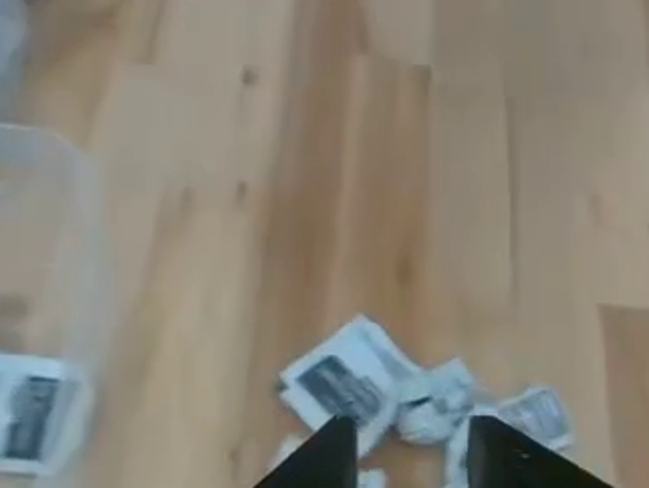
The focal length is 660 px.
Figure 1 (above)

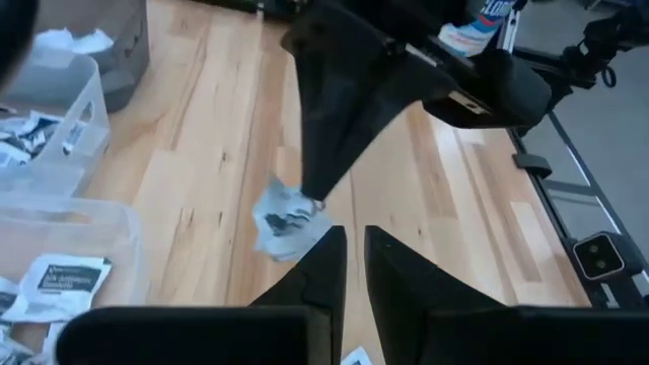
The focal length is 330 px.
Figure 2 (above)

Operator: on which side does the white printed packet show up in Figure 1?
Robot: left
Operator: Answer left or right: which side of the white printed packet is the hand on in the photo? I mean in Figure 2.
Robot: right
